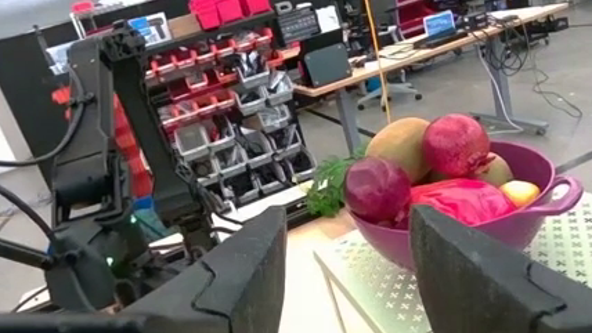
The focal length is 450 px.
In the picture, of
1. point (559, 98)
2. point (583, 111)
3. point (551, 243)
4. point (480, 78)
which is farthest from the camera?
point (480, 78)

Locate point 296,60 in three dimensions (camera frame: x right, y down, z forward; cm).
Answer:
(0.6, -63.0, 262.3)

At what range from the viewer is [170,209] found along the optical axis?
2.402ft

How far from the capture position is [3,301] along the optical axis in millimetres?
2781

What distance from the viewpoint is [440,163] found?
328mm

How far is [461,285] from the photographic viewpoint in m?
0.08

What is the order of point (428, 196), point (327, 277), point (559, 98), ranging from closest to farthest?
point (428, 196)
point (327, 277)
point (559, 98)

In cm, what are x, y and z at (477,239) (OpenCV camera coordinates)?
(3.4, 1.4, 8.3)

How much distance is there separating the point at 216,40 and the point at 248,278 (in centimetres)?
240.1

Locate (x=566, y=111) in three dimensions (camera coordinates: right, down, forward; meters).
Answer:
(1.912, -0.391, 3.093)

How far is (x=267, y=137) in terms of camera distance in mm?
2485

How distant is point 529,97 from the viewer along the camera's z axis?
11.740 feet

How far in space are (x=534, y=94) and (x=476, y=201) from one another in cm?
380.7

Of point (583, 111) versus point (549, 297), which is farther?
point (583, 111)

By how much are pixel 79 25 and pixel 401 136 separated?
11.856 ft

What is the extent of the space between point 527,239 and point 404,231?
8.0 centimetres

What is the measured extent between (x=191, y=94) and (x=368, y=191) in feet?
7.15

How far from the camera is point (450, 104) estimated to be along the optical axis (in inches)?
152.25

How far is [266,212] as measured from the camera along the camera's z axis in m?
0.10

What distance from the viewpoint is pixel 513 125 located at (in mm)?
3093

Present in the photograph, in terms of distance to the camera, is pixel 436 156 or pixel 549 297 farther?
pixel 436 156

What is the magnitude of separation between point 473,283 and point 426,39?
114.33 inches
